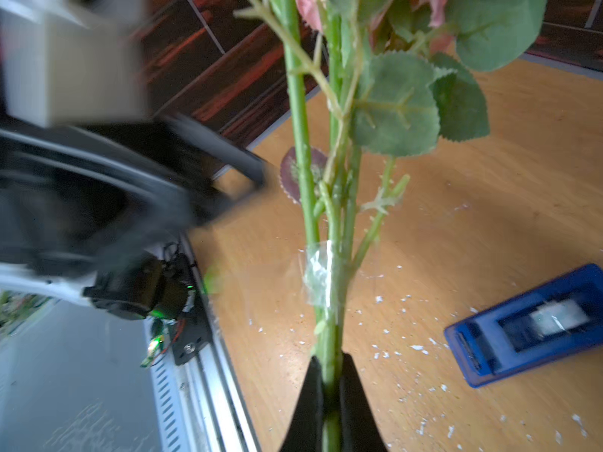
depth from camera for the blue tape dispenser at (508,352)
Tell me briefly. Its depth is about 221 mm.
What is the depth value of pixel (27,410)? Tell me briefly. Its depth is about 541 mm.
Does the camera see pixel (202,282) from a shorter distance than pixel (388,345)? no
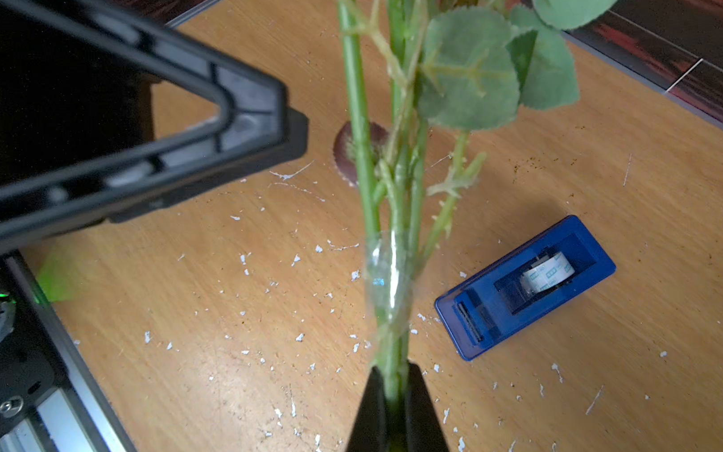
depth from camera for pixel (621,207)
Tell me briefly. Its depth is about 331 mm.
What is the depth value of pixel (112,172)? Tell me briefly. Its depth is about 68 mm.
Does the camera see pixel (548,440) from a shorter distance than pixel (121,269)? yes
